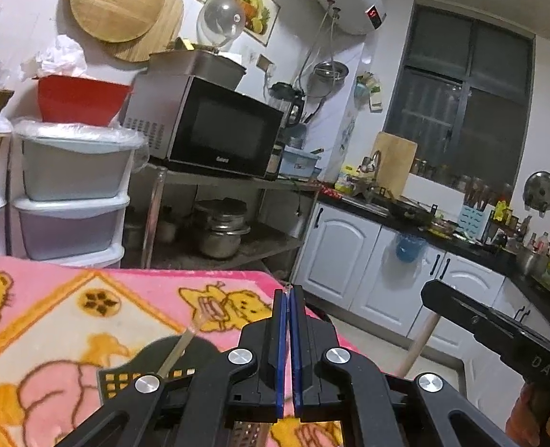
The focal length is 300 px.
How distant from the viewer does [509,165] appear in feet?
5.639

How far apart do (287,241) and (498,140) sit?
184.3cm

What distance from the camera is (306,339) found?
0.278ft

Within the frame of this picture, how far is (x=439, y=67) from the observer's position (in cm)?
194.4

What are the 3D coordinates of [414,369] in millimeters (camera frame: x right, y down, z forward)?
(815, 851, 1433)

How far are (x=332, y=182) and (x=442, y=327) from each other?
131.8cm

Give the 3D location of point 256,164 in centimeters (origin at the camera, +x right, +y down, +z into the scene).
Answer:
(-6.7, -20.8, 102.9)

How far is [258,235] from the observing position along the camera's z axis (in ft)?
5.513

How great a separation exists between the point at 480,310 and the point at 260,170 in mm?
960

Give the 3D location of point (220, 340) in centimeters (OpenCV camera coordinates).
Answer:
(-10.1, 21.4, 50.7)

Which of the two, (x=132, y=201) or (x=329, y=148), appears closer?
(x=132, y=201)

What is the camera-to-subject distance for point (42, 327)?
1.152 feet

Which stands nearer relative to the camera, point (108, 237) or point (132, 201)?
point (108, 237)

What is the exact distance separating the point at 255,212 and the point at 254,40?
42.84 inches

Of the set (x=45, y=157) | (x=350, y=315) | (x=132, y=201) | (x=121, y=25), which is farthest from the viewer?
(x=350, y=315)

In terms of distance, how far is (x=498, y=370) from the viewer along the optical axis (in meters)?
1.000

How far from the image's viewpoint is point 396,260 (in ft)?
5.232

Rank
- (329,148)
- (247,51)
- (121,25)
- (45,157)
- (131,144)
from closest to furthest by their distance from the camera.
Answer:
1. (45,157)
2. (131,144)
3. (121,25)
4. (247,51)
5. (329,148)

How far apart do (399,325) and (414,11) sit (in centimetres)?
257.8

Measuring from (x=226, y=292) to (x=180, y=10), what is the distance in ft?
3.490

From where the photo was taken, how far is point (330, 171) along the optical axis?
2.123m

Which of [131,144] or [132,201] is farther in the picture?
[132,201]

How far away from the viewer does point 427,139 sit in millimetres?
2089
